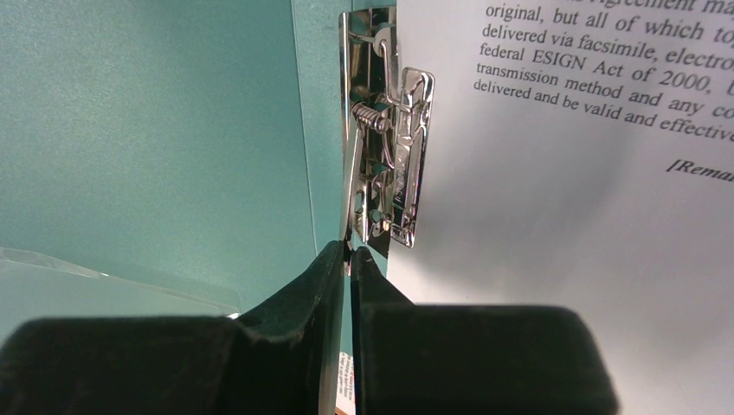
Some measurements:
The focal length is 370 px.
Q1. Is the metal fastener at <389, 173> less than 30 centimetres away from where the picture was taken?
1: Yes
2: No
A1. 1

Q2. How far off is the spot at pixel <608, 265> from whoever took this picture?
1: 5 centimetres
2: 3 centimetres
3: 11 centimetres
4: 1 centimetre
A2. 3

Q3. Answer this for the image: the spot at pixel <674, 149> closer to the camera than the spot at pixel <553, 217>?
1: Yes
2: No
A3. 1

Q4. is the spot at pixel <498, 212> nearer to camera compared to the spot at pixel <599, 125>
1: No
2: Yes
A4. 1

